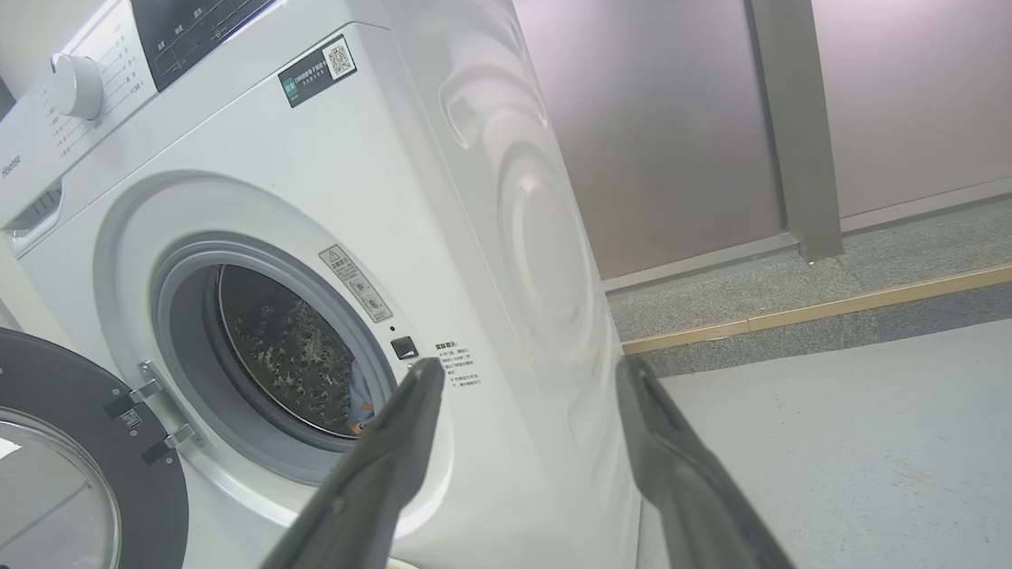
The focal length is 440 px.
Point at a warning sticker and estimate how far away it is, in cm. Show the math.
Position in the image: (332, 255)
Opposite edges: (328, 249), (386, 319)
Size in pixels = √((386 - 328)² + (319 - 249)²) = 91 px
Physical size ≈ 8.0 cm
Depth = focal length · physical size / size in pixels = 440 · 8.0 / 91 = 38.7 cm
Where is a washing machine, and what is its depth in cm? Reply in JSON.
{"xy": [279, 204], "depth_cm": 38.7}
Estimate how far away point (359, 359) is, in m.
0.44
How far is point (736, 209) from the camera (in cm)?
112.3
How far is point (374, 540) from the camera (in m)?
0.07
